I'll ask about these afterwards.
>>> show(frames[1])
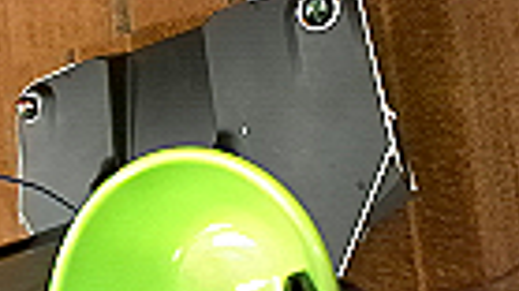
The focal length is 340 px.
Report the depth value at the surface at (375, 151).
0.403 metres
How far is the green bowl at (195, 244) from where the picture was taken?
0.175 metres
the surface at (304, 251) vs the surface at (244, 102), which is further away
The surface at (244, 102)
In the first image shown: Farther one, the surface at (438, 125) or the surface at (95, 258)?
The surface at (438, 125)
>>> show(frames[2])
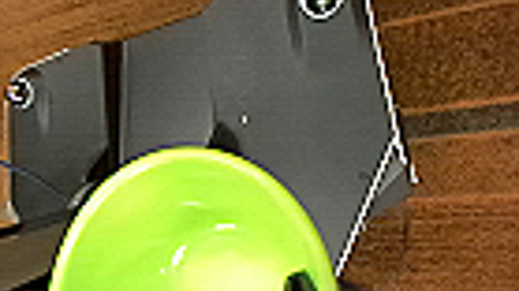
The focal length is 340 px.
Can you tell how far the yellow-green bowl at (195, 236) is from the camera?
0.175 metres
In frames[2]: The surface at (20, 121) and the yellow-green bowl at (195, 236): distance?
0.608 metres
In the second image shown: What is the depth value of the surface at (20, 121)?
0.620 metres
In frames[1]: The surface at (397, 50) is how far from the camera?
0.654 metres
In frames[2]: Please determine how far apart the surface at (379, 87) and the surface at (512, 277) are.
0.465 metres
